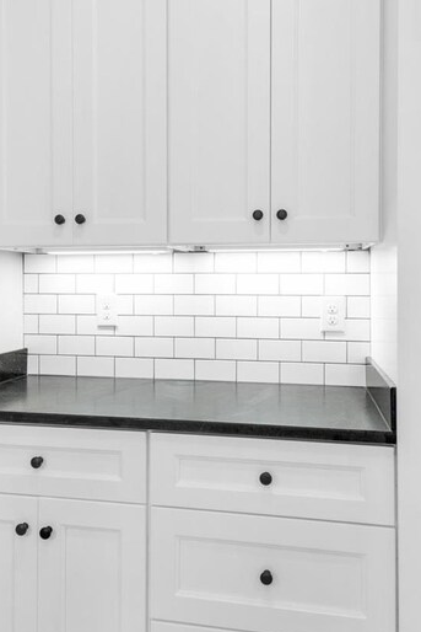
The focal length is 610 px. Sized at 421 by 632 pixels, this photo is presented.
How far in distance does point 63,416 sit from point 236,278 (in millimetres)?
859

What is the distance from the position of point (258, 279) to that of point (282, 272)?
3.7 inches

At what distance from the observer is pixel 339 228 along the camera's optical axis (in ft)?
6.00

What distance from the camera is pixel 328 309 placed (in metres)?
2.22

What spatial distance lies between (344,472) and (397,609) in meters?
0.35

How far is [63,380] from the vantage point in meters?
2.38

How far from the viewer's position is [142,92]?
1942 millimetres

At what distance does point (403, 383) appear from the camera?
1.49m

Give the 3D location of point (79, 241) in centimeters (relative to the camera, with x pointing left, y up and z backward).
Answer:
(44, 25, -203)

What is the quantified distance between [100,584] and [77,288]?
43.8 inches

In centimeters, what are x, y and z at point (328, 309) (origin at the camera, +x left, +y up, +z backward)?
(-43, 3, -222)

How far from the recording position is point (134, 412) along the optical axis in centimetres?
179

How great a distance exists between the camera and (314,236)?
1847mm

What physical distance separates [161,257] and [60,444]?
857 millimetres

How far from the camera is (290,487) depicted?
5.38ft

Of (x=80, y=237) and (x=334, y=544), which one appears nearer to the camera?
(x=334, y=544)

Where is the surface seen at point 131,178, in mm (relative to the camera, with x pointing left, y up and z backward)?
(255, 445, -1974)

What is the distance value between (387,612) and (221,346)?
1056 mm

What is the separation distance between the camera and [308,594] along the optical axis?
1633 millimetres

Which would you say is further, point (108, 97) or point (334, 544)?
point (108, 97)

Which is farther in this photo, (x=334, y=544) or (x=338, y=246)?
(x=338, y=246)
